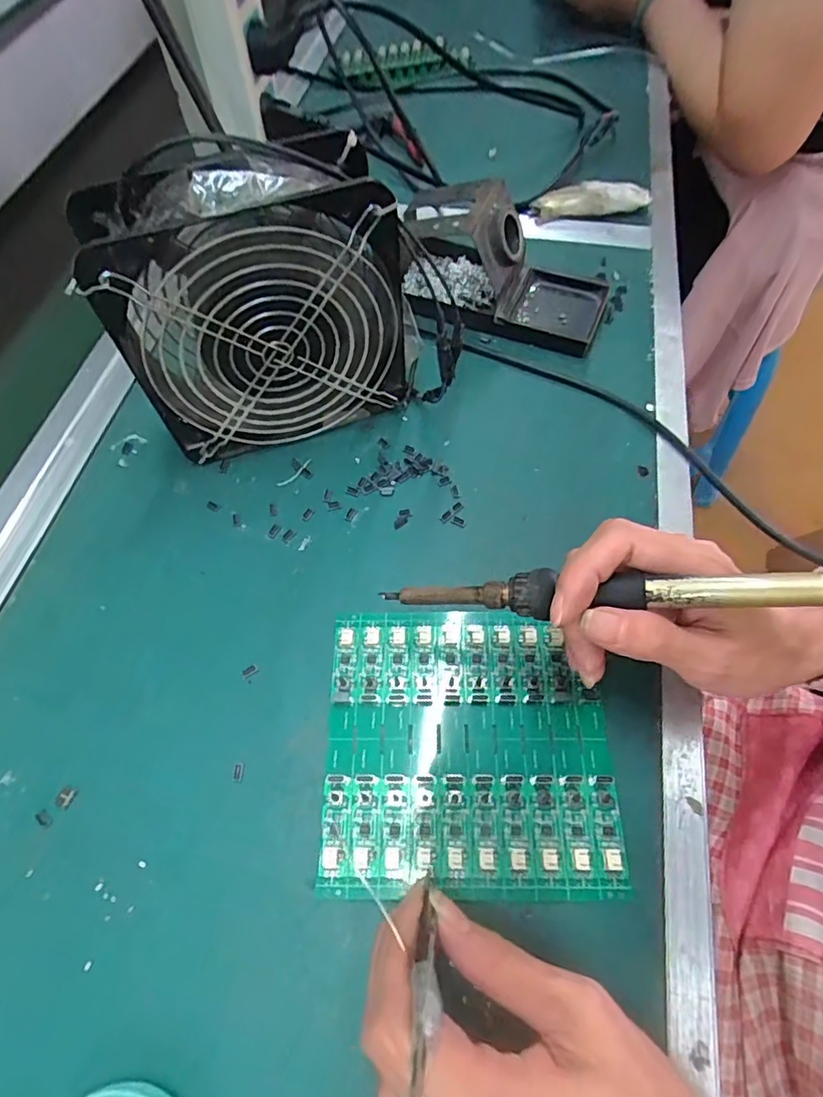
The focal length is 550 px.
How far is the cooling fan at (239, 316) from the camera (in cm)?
31.6
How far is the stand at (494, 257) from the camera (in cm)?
39.8
